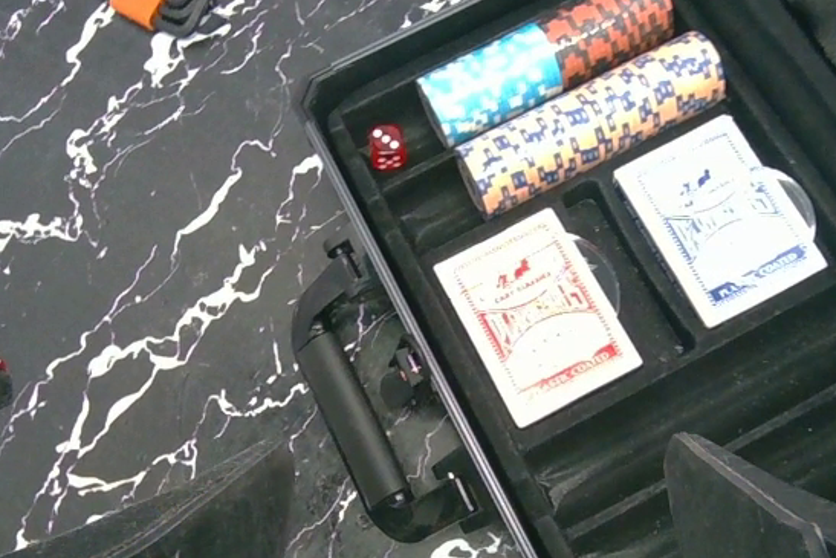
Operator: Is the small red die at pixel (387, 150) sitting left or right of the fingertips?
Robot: For the small red die at pixel (387, 150), it's left.
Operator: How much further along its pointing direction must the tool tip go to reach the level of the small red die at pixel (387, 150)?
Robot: Estimated 23 centimetres.
